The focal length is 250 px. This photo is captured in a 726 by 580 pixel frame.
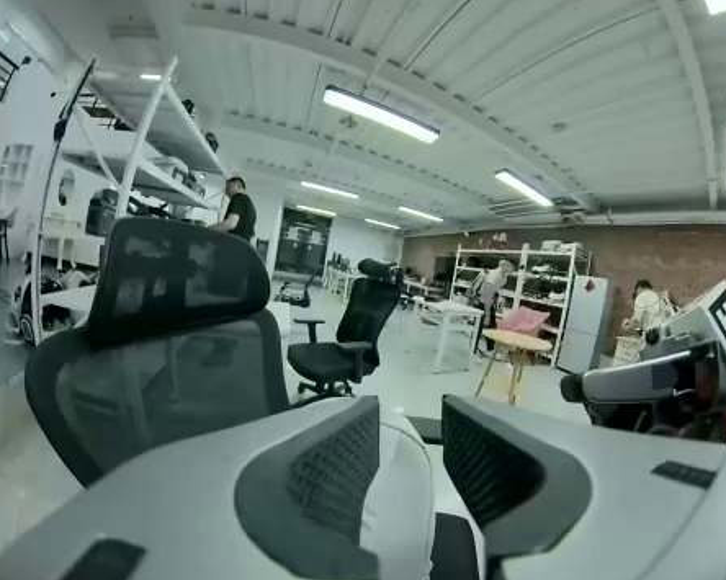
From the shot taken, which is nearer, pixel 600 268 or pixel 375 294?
pixel 375 294

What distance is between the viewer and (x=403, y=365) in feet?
9.140

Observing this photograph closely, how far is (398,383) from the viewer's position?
2.355m

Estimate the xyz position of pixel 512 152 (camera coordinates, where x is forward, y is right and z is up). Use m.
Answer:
(2.179, 1.624, 1.542)

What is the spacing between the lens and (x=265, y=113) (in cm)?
291.6

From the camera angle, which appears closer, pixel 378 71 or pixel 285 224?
pixel 378 71

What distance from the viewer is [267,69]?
78.40 inches

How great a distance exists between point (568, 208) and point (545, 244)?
71.8 centimetres

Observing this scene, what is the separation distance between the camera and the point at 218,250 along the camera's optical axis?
0.438 m

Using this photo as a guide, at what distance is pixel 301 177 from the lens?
15.426 feet

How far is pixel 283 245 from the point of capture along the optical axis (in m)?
4.894

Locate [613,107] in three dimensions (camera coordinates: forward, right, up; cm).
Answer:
(110.5, 208.2, 158.1)

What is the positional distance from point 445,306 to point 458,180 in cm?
246.5

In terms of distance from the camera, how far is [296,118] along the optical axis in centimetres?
295.5

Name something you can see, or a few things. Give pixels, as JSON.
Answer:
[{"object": "bag", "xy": [399, 538]}]

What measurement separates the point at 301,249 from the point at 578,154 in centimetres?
483.0

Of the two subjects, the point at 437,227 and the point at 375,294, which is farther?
the point at 437,227

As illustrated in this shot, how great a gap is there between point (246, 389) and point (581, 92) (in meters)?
2.816
